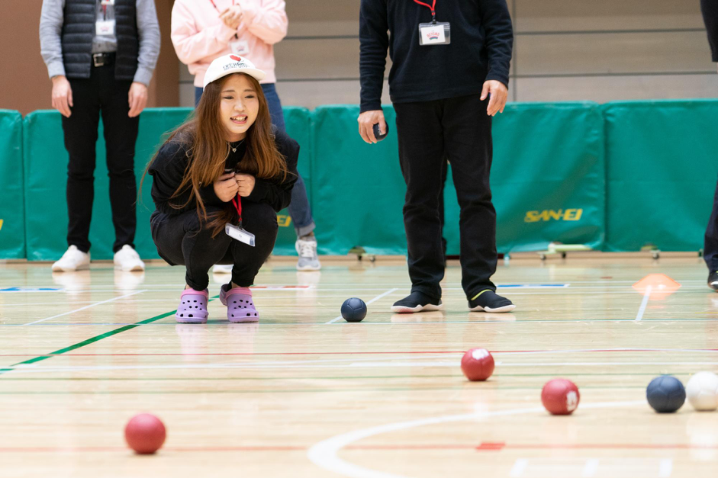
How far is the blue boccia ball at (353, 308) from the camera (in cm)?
956.2
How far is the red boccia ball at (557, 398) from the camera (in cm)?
779.4
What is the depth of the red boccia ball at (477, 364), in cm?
821.2
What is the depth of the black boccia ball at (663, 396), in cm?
780.6
